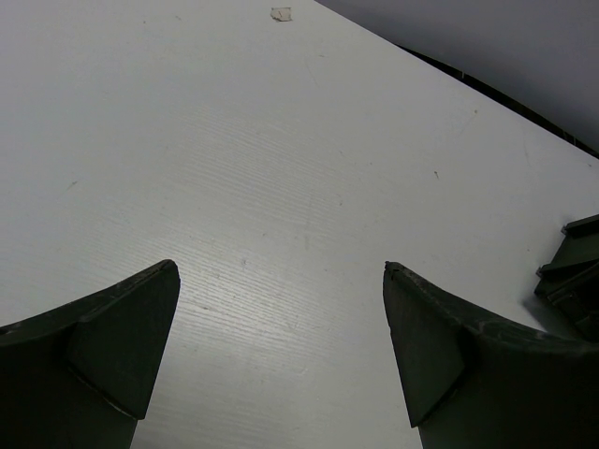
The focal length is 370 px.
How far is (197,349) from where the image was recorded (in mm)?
290

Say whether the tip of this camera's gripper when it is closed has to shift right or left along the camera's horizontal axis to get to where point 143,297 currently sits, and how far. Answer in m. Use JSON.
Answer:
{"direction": "left", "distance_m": 0.041}

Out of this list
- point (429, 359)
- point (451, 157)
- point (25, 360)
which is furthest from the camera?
point (451, 157)

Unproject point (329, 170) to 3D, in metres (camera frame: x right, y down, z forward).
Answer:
(0.039, -0.060, 0.388)

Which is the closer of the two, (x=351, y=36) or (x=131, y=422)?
(x=131, y=422)

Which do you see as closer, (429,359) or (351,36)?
(429,359)

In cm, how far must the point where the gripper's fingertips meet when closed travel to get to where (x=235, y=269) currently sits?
17.8

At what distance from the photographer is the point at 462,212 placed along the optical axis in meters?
0.43

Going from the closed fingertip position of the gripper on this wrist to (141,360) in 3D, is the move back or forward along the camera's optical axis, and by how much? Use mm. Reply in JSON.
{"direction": "back", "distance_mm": 37}

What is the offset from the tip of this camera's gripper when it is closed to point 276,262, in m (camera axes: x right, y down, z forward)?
(-0.009, 0.015, 0.187)

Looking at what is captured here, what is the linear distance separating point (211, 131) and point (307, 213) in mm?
123

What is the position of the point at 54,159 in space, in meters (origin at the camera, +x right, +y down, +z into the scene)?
(-0.196, -0.057, 0.300)

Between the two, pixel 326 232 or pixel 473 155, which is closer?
pixel 326 232

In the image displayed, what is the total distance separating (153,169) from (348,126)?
0.714 feet

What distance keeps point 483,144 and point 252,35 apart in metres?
0.33

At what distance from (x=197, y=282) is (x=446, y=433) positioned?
24.8 centimetres

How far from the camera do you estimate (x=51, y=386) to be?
0.234 feet

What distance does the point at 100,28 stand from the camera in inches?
13.89

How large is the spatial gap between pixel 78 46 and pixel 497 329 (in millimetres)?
405

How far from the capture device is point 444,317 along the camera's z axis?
0.291 feet

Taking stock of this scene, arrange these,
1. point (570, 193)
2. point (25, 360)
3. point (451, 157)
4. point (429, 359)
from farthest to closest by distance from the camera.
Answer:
1. point (570, 193)
2. point (451, 157)
3. point (429, 359)
4. point (25, 360)

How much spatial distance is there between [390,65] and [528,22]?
7.06 inches

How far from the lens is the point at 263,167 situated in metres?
0.36

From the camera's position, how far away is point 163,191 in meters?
0.32

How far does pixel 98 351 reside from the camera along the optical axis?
0.290 feet

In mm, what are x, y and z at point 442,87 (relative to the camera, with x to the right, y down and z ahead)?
(203, -190, 493)

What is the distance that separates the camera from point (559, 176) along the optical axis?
518 millimetres
